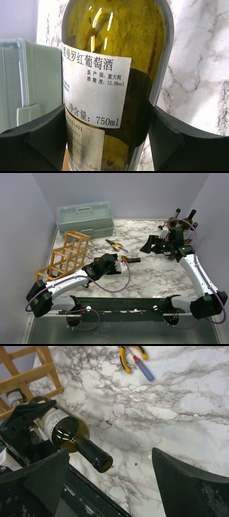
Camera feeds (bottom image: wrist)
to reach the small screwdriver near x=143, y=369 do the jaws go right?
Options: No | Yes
Yes
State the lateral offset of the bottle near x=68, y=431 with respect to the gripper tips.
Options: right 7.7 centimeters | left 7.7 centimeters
left 7.7 centimeters
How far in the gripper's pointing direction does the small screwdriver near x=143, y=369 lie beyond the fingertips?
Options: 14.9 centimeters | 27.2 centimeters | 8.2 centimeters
27.2 centimeters
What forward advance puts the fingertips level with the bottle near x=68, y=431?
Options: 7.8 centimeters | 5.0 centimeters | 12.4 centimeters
7.8 centimeters
